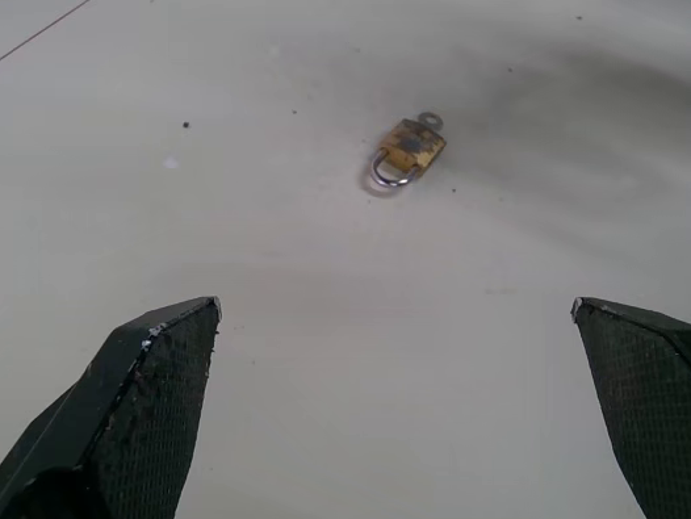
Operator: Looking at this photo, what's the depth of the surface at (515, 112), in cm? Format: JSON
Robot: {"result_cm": 24.5}
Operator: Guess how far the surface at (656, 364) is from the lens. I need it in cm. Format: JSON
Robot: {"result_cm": 7.5}
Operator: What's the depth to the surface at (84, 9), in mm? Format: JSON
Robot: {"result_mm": 262}
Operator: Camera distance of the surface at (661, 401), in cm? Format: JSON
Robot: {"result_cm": 7.4}
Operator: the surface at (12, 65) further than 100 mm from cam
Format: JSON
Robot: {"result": true}
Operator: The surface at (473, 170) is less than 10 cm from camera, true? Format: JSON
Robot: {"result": false}
